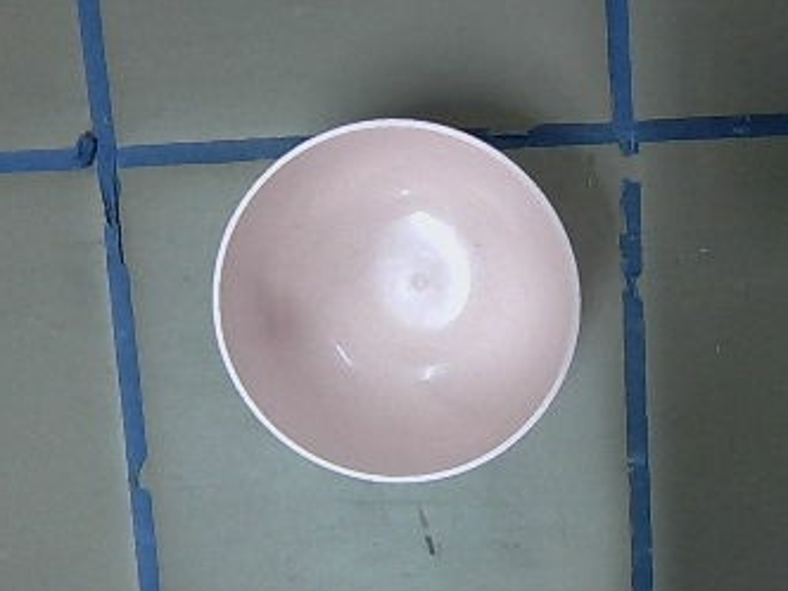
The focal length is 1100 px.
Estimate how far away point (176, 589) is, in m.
0.533
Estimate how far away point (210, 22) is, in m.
0.494
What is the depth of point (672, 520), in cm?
52.6
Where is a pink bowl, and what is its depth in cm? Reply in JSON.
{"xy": [397, 283], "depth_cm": 50.3}
